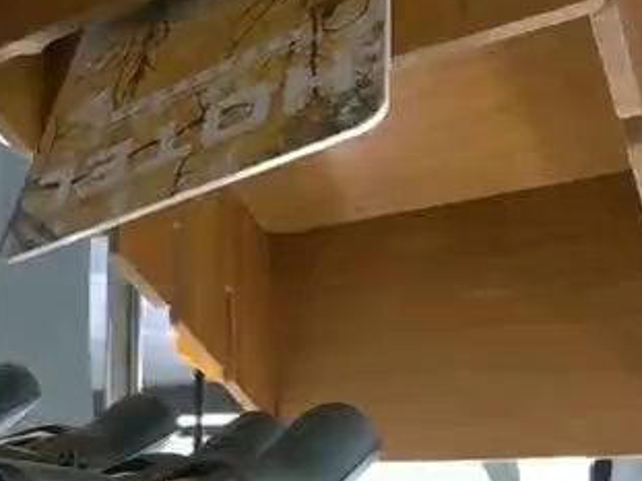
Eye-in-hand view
* **depth order the spot at pixel (537, 287) vs the yellow patterned card seen at (226, 85) - farther:** the spot at pixel (537, 287)
* **the spot at pixel (137, 174) camera distance:** 10.3 centimeters
* **the spot at pixel (21, 65) camera range:** 15.6 centimeters
